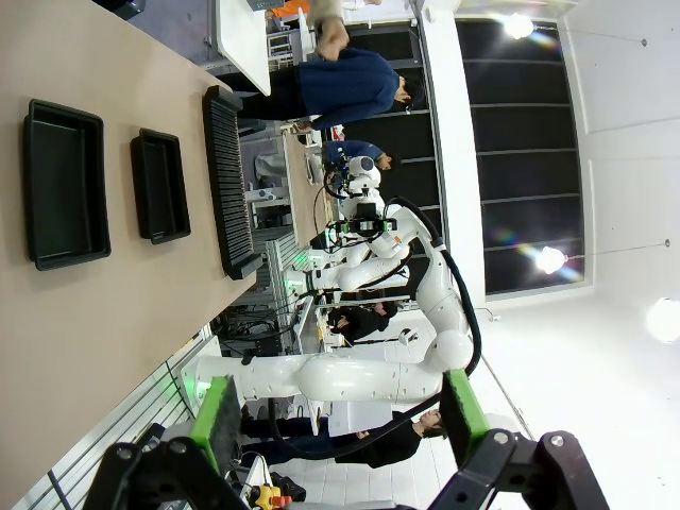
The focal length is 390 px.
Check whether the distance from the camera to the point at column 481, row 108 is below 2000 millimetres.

nope

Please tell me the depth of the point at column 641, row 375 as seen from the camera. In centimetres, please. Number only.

275.9

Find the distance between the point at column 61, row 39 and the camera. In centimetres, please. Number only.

34.6

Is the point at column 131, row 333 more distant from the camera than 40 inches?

nope

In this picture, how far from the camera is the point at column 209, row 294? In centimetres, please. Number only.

81.9

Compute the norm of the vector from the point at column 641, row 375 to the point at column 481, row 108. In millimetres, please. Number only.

3917

